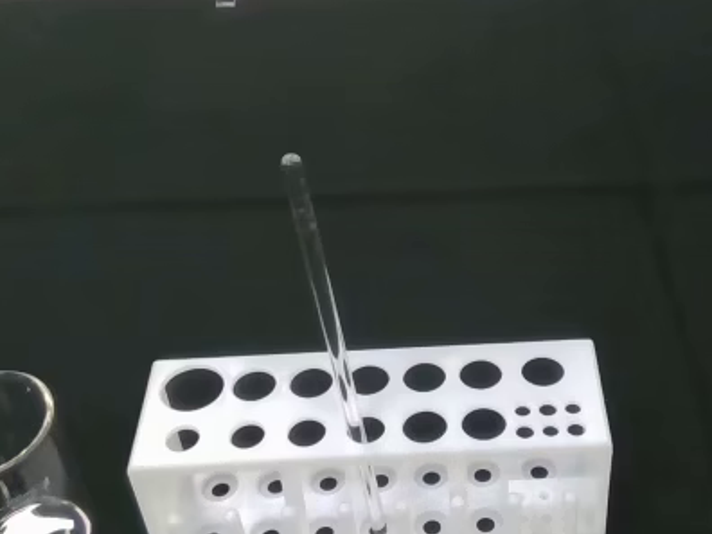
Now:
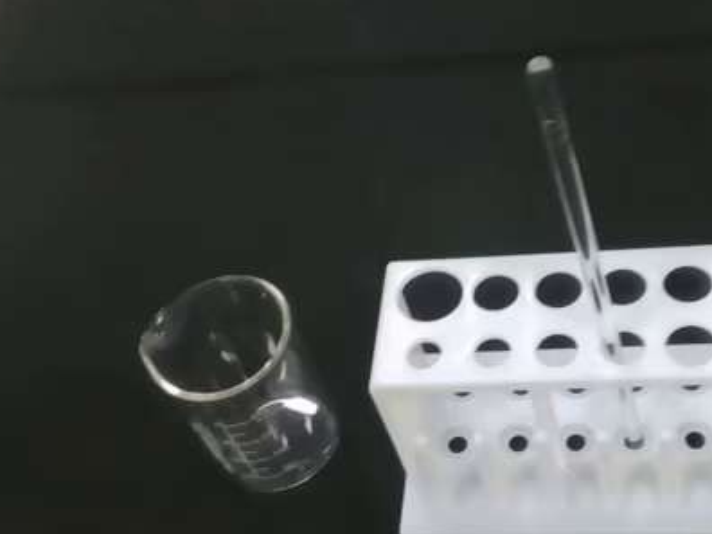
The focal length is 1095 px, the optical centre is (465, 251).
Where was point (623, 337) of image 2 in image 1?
[366, 421]
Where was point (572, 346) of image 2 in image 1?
[321, 429]
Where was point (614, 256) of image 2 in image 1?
[361, 355]
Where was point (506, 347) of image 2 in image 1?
[260, 432]
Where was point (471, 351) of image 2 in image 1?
[228, 436]
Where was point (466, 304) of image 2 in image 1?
[226, 396]
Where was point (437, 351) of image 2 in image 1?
[196, 437]
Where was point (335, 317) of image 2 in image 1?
[97, 428]
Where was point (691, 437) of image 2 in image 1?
[428, 526]
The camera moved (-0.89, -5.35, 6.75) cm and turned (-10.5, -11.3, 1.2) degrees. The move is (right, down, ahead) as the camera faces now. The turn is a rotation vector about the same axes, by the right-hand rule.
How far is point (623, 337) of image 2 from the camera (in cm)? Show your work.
Match in image 1: (366, 421)
Lens distortion: small
Corrected for the turn = (366, 421) rotated by (10.5, 11.3, -1.2) degrees = (585, 218)
Shift in y = 218 - 337 = -119 px
Pixels from centre = 218 - 251 = -33 px
Depth = (focal length × move down - pixels from centre × move ahead) / shift = (1095 × (-5.35) - (-33) × 6.75) / (-119) = (-5858.25 - (-222.75)) / (-119) = -5635.5 / (-119) = 47.4 cm
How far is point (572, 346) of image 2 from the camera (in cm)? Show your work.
Match in image 1: (321, 429)
Lens distortion: small
Corrected for the turn = (321, 429) rotated by (10.5, 11.3, -1.2) degrees = (541, 226)
Shift in y = 226 - 346 = -120 px
Pixels from centre = 226 - 251 = -25 px
Depth = (focal length × move down - pixels from centre × move ahead) / shift = (1095 × (-5.35) - (-25) × 6.75) / (-120) = (-5858.25 - (-168.75)) / (-120) = -5689.5 / (-120) = 47.4 cm
